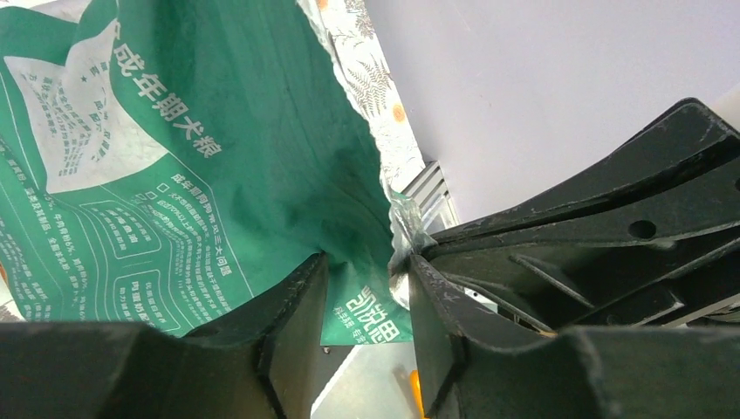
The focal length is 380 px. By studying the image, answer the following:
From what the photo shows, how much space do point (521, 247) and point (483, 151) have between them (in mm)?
623

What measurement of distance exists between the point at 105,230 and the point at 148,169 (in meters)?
0.048

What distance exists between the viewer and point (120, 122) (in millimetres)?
129

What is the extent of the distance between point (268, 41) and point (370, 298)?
0.102 m

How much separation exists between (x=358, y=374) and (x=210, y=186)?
0.514m

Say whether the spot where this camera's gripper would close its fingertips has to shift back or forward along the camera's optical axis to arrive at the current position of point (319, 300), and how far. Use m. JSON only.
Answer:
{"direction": "back", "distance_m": 0.037}

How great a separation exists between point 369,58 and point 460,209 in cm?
38.0

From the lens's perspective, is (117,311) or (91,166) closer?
(91,166)

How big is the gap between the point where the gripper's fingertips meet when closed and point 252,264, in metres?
0.046

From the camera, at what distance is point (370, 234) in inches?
5.45

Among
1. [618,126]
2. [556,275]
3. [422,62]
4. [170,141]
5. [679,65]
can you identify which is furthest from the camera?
[422,62]

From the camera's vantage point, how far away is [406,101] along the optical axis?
753 mm

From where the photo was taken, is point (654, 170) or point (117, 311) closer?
point (654, 170)

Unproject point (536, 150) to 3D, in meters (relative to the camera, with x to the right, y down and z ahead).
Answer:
(0.295, -0.113, 0.671)

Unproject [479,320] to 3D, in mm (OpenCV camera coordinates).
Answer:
(23, 23, 80)

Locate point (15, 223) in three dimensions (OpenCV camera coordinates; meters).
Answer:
(-0.157, 0.004, 0.164)

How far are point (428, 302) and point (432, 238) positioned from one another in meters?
0.056

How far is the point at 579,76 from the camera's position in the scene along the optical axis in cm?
57.1

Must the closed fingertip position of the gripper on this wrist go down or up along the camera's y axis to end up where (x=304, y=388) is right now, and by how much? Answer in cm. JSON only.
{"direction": "down", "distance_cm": 2.5}

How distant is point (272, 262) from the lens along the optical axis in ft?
0.496

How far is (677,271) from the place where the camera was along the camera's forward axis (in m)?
0.140

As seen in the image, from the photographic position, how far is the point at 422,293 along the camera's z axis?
0.347ft

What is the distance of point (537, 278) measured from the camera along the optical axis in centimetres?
16.0

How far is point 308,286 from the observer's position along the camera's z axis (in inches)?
4.17

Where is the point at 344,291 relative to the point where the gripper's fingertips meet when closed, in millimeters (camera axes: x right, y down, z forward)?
(-9, 13, 3)

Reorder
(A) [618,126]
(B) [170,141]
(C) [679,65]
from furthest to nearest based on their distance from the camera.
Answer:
(A) [618,126], (C) [679,65], (B) [170,141]
